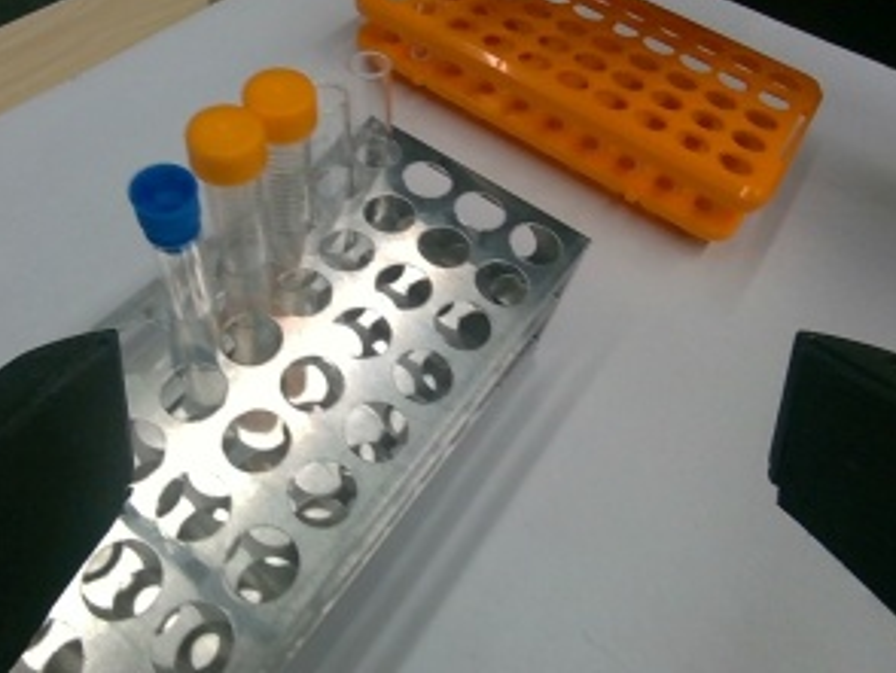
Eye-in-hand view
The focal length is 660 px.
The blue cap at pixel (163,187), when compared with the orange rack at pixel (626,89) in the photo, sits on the left.
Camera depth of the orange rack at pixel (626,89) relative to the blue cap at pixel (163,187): farther.
